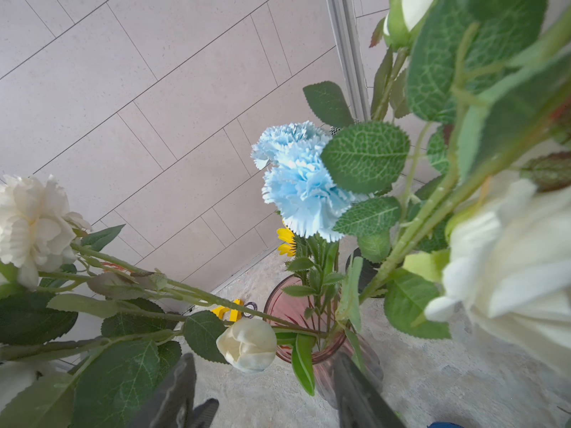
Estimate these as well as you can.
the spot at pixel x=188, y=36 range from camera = 443 millimeters
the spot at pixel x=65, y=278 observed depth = 151 millimeters
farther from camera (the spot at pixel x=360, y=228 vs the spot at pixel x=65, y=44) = The spot at pixel x=65, y=44
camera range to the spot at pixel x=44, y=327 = 143 millimeters
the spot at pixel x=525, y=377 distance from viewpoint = 322 millimeters
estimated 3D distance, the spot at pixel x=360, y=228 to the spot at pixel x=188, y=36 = 497 millimeters
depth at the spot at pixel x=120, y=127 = 454 millimeters
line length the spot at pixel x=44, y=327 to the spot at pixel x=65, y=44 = 454 millimeters
